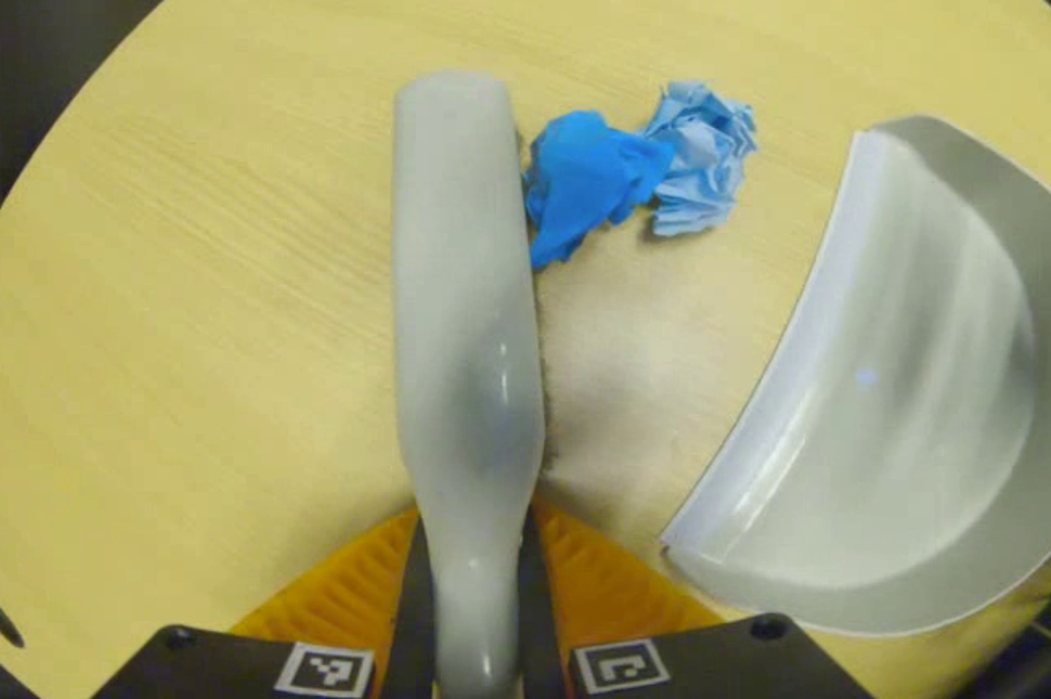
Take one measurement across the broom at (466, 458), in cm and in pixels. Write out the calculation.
Physical span ≈ 3.2 cm
Edges: (403, 461), (541, 455)
Span in the image = sqrt((541 - 403)^2 + (461 - 455)^2) = 138 px
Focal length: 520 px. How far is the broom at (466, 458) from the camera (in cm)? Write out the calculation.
Depth = focal length * physical span / span in the image = 520 * 3.2 / 138 = 12.1 cm
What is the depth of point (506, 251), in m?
0.12
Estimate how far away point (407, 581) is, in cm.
9.8
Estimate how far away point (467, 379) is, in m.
0.11
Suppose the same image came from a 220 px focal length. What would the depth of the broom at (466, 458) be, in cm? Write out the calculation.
Depth = focal length * physical span / span in the image = 220 * 3.2 / 138 = 5.1 cm
